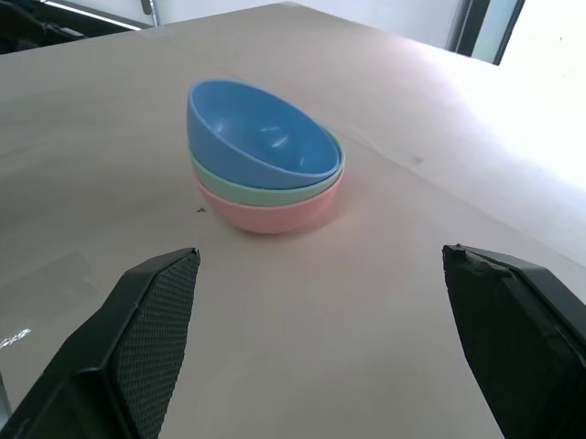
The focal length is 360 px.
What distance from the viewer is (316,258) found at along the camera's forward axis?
0.943 feet

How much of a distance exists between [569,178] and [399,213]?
0.211m

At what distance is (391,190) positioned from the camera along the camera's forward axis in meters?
0.362

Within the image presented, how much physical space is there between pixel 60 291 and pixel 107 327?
24.6 cm

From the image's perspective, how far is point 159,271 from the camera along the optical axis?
78mm

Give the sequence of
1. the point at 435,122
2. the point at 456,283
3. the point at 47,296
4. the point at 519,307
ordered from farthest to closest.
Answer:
the point at 435,122
the point at 47,296
the point at 456,283
the point at 519,307

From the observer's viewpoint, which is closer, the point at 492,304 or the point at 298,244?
the point at 492,304

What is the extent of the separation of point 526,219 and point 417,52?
0.448m

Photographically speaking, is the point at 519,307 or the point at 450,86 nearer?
the point at 519,307

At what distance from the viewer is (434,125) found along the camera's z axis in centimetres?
46.4

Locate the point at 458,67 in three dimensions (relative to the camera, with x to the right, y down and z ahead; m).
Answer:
(0.294, -0.263, 0.619)

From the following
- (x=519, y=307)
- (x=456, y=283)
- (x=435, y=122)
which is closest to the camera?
(x=519, y=307)

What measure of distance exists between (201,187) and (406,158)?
23.9cm

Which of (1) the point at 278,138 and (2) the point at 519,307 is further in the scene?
(1) the point at 278,138

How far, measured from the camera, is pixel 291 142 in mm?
330

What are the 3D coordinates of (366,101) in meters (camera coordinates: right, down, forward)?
(0.111, -0.167, 0.508)

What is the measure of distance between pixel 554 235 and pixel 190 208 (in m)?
0.329

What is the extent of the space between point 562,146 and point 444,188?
0.196m

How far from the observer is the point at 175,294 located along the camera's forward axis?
0.083 metres

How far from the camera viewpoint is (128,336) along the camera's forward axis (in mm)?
61

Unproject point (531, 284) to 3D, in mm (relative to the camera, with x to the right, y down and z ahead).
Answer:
(47, 13, 69)

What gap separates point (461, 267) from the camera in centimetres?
9.0

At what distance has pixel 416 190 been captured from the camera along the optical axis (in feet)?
1.192
